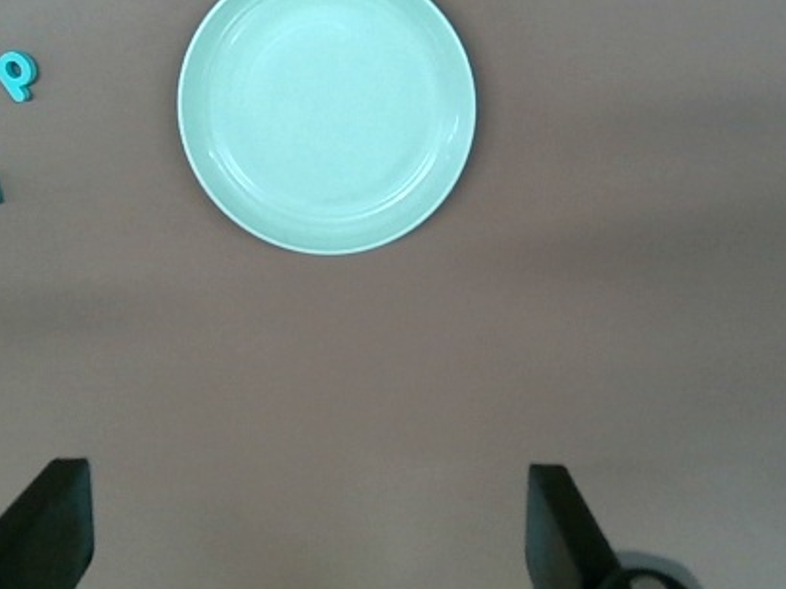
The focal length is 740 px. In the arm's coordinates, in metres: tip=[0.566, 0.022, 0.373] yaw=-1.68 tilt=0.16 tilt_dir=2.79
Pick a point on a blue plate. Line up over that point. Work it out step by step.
Blue plate: at (328, 87)
Spot straight below the gripper: (363, 155)
Error right in the image ≈ -0.023 m
Error up in the image ≈ 0.048 m
Image right, in the arm's axes = (cos(yaw), sin(yaw)) = (cos(-1.68), sin(-1.68)) = (-0.109, -0.994)
Image up, in the arm's axes = (-sin(yaw), cos(yaw)) = (0.994, -0.109)
Move = error right · image right + error up · image up = -0.023 · (-0.109, -0.994) + 0.048 · (0.994, -0.109) = (0.050, 0.018) m
Target = tip + move = (0.566, 0.022) + (0.050, 0.018) = (0.616, 0.040) m
Distance to move = √(0.050² + 0.018²) = 0.053 m
Lined up already (within 0.02 m)? 0.053 ≥ 0.02, so no
